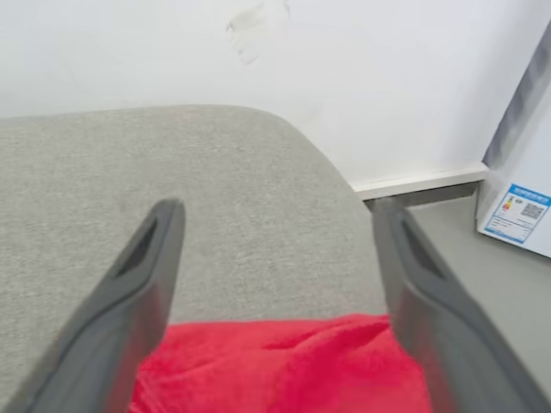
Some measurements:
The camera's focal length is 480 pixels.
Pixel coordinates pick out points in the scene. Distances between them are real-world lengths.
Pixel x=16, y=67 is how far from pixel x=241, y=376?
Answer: 45.4 centimetres
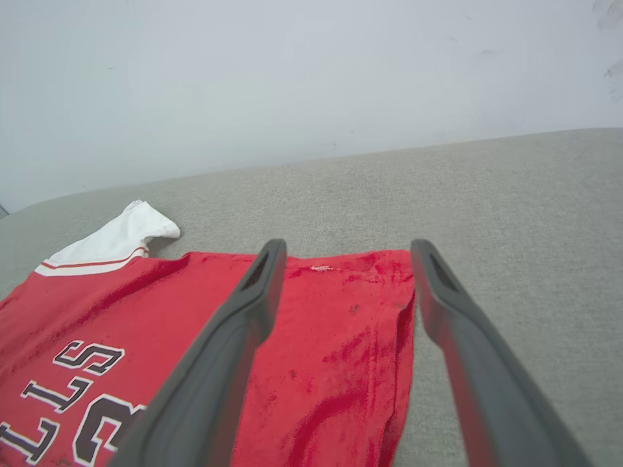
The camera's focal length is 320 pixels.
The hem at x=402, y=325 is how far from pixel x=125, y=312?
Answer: 24.5 centimetres
